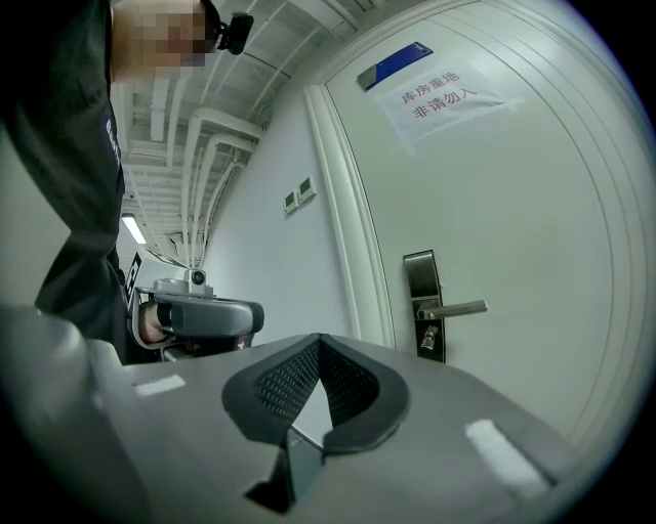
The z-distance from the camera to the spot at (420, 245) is 13.1 in.
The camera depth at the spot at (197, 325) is 3.4 in.
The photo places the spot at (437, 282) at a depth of 11.8 in.
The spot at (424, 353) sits 12.3 in from the camera.
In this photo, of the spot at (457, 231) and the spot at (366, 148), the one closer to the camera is the spot at (457, 231).
